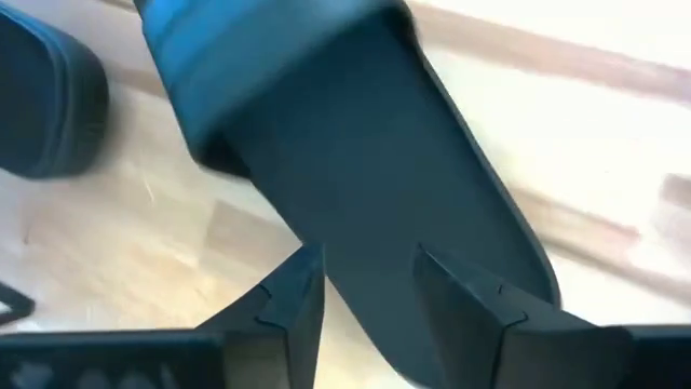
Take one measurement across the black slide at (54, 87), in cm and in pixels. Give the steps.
True size ≈ 8.0 cm
Opposite edges: (54, 28), (54, 176)
Apparent size = 176 − 28 = 148 px
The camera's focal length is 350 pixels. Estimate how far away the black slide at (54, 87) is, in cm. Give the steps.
Distance = focal length × true size / apparent size = 350 × 8.0 / 148 = 18.9 cm
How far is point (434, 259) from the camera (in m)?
0.090
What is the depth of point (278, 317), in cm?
6.2
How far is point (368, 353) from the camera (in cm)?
18.6
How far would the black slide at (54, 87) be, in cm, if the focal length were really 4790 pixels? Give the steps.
Distance = focal length × true size / apparent size = 4790 × 8.0 / 148 = 258.9 cm
